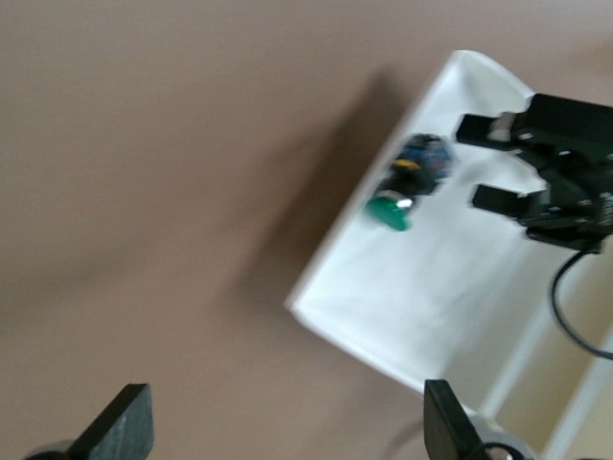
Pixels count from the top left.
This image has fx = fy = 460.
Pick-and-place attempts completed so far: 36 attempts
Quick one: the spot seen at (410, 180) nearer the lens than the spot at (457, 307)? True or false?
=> True
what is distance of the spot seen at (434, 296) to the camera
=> 47.3cm
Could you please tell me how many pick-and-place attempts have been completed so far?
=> So far, 36 attempts have been completed.
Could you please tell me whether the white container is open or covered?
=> The white container is open at the top.
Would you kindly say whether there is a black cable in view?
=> Yes, there is.
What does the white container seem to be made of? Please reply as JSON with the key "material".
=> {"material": "plastic"}
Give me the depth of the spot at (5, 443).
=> 34.3cm
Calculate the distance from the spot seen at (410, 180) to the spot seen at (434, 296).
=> 16.2cm
